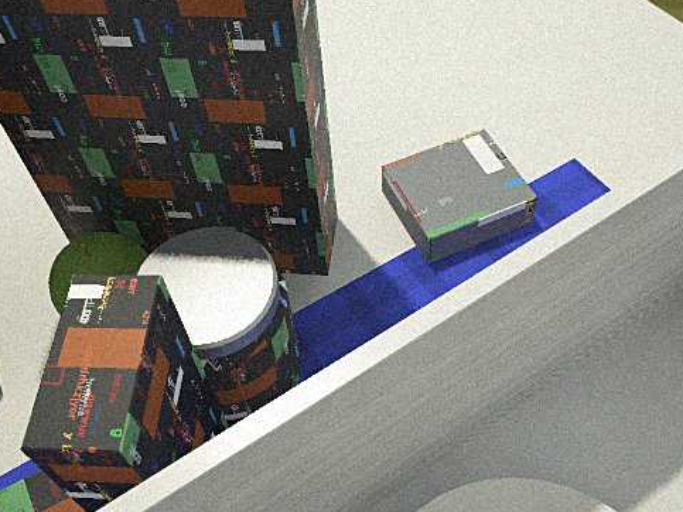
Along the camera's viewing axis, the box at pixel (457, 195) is 535 millimeters out.
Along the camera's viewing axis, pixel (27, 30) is 390 millimeters out.
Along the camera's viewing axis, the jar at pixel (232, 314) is 400 millimeters out.
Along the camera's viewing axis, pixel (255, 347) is 408 millimeters out.
